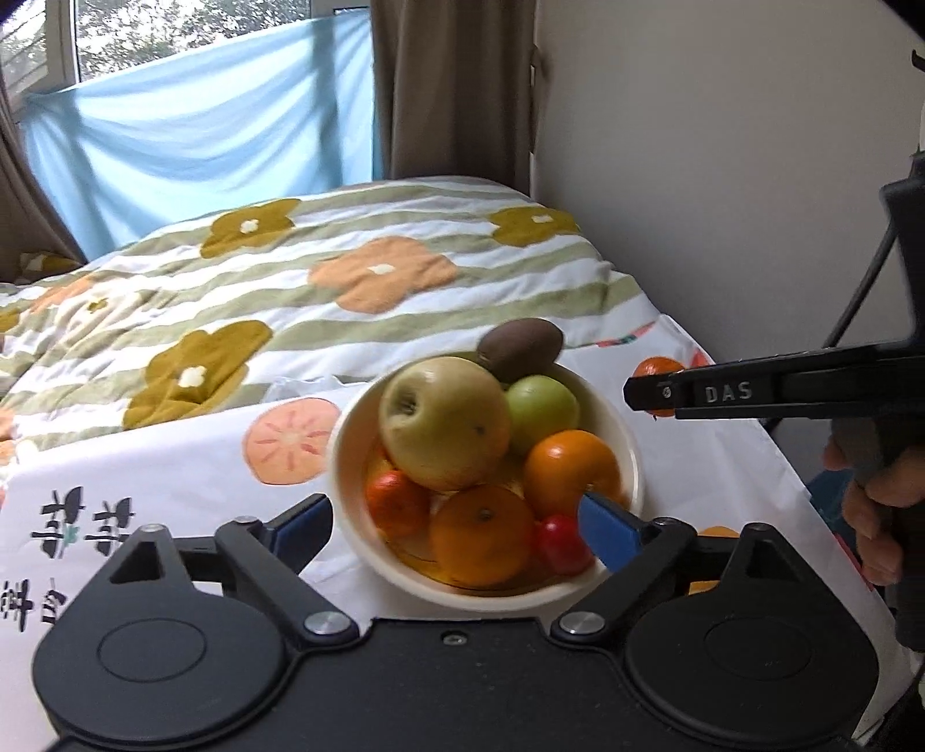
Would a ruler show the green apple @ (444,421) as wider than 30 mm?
Yes.
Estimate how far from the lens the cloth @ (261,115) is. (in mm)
1108
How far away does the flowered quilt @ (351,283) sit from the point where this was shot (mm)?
793
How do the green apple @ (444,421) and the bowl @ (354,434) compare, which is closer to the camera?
green apple
